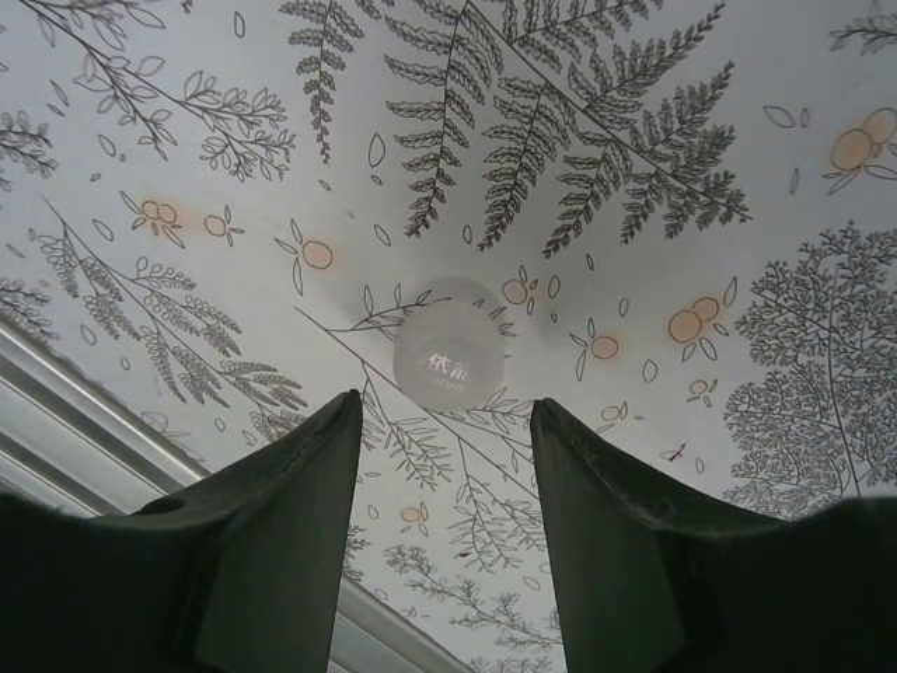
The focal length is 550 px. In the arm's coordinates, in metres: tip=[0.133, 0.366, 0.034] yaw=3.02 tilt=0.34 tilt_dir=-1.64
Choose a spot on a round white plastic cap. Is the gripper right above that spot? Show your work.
Round white plastic cap: at (449, 361)
Going straight down, the gripper lands at: (446, 377)
Offset right in the picture ≈ 0.001 m
Offset up in the picture ≈ 0.004 m
Picture right, in the arm's axes = (cos(yaw), sin(yaw)) = (cos(3.02), sin(3.02)) = (-0.993, 0.121)
Picture up, in the arm's axes = (-sin(yaw), cos(yaw)) = (-0.121, -0.993)
Move = offset right × picture right + offset up × picture up = 0.001 × (-0.993, 0.121) + 0.004 × (-0.121, -0.993) = (-0.001, -0.004) m
New position = tip + move = (0.133, 0.366) + (-0.001, -0.004) = (0.132, 0.362) m
Length of the move = √((-0.001)² + (-0.004)²) = 0.004 m
Lined up (within 0.02 m)? 0.004 < 0.02, so yes
